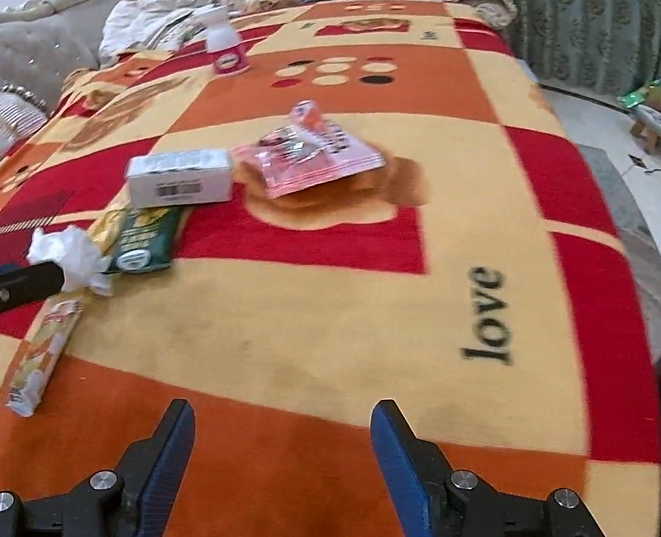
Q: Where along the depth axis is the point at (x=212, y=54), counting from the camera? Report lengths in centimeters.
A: ~42.8 centimeters
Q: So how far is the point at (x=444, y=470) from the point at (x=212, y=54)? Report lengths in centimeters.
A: ~52.5 centimeters
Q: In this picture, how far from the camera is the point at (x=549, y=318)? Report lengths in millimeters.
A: ~160 millimeters
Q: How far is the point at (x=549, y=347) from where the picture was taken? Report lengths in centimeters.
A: ~15.0 centimeters
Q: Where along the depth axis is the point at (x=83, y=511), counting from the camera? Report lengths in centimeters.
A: ~5.1 centimeters
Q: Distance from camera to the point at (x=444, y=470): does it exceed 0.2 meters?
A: nope
